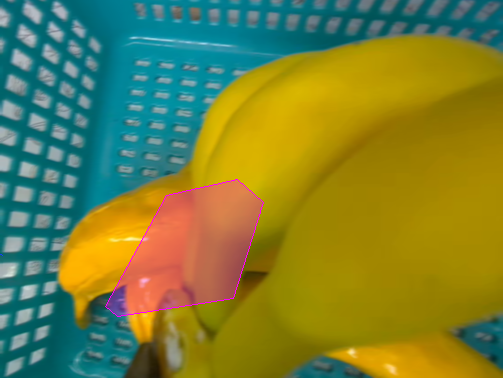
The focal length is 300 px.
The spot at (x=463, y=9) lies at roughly 18 centimetres from the camera.
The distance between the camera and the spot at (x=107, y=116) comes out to 17 centimetres.
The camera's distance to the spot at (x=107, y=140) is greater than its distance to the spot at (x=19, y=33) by 6 centimetres.
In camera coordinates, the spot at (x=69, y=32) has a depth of 14 centimetres.
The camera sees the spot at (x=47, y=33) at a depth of 12 centimetres.
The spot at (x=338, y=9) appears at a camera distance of 17 centimetres.
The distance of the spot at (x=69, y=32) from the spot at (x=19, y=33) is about 3 centimetres.
